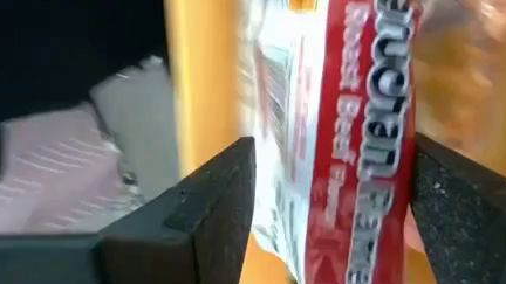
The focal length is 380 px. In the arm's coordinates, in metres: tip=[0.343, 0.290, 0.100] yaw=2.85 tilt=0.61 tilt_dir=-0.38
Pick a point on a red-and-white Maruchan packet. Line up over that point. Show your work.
Red-and-white Maruchan packet: pixel (347, 78)
Where the gripper would land: (331, 154)
Error right in the picture ~ 0.009 m
Error up in the picture ~ 0.027 m
Picture right, in the arm's axes = (cos(yaw), sin(yaw)) = (cos(2.85), sin(2.85)) = (-0.958, 0.287)
Picture up, in the arm's axes = (-sin(yaw), cos(yaw)) = (-0.287, -0.958)
Move = error right * picture right + error up * picture up = 0.009 * (-0.958, 0.287) + 0.027 * (-0.287, -0.958) = (-0.016, -0.023) m
Target = tip + move = (0.343, 0.290) + (-0.016, -0.023) = (0.327, 0.267) m
Length of the move = sqrt((-0.016)**2 + (-0.023)**2) = 0.028 m
Lined up already (within 0.02 m)? 0.028 >= 0.02, so no
